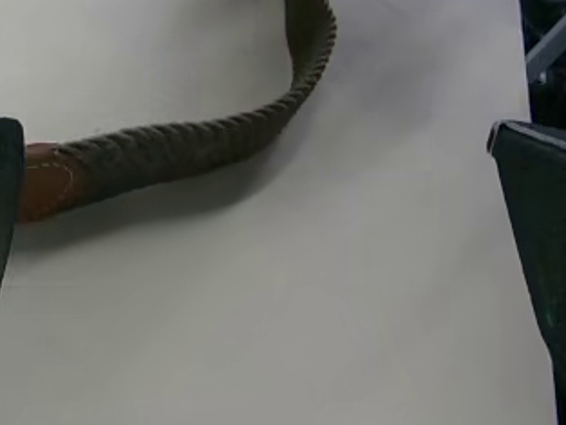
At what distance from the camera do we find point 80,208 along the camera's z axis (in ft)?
0.625

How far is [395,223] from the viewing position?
23.6 centimetres

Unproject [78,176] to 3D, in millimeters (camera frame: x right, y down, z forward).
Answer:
(-53, -9, 182)

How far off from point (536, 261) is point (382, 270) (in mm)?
128

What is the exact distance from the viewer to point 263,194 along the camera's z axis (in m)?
0.221

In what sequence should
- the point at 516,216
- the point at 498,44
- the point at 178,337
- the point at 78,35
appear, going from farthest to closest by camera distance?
the point at 498,44 → the point at 78,35 → the point at 178,337 → the point at 516,216

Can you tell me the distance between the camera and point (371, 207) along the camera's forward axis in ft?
0.775

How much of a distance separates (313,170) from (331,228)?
22mm

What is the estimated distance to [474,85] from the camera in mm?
302

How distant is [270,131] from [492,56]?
0.143 meters

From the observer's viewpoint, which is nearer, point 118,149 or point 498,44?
point 118,149

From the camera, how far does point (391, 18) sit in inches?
12.23

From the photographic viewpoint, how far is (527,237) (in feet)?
0.320

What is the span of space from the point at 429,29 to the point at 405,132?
0.246 ft

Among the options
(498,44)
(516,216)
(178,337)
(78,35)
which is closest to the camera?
(516,216)

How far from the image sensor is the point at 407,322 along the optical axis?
8.43 inches

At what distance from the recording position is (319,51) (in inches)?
10.07

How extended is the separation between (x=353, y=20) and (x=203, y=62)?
0.268 feet

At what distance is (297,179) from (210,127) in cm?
3.9

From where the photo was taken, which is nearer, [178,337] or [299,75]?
[178,337]

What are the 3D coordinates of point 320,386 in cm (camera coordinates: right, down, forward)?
(0.9, 4.4, 19.1)

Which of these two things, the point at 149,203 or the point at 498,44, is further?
the point at 498,44

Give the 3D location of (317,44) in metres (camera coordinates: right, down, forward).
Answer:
(0.012, -0.062, 0.260)
